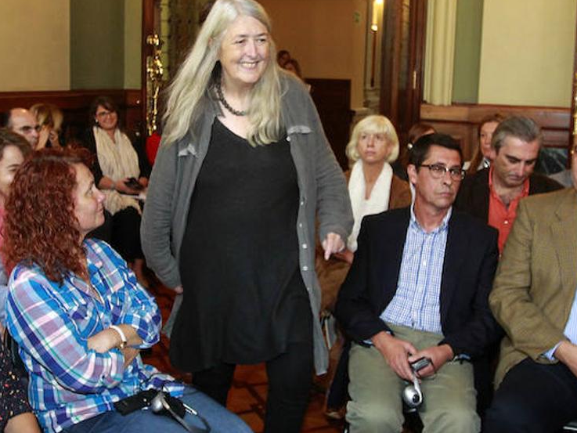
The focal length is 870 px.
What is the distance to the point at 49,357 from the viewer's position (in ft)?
7.01

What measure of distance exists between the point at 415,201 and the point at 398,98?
4.39 m

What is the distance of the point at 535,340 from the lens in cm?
278

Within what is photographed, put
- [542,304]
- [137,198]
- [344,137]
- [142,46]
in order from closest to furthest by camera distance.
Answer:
[542,304] < [137,198] < [142,46] < [344,137]

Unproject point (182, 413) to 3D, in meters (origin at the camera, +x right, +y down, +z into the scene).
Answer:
(-0.28, 0.52, 2.28)

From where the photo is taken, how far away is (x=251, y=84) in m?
2.60

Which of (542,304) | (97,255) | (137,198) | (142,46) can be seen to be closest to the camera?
(97,255)

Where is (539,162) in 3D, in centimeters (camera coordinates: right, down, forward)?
(194, -42, 691)

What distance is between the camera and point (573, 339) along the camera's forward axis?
284 cm

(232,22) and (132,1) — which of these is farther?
(132,1)

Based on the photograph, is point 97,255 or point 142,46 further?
point 142,46

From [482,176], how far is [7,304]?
2232mm

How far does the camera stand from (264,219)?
102 inches

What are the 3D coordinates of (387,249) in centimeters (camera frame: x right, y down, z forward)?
(34, 11, 305)

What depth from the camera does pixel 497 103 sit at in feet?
24.1

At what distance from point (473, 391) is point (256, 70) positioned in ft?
4.07

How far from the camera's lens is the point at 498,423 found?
8.53ft

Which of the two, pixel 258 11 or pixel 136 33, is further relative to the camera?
pixel 136 33

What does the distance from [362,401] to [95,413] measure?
917 mm

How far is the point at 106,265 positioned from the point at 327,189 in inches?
29.3

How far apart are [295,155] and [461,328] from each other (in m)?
0.84

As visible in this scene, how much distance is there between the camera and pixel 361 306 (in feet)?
9.97

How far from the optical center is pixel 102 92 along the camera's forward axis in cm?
831
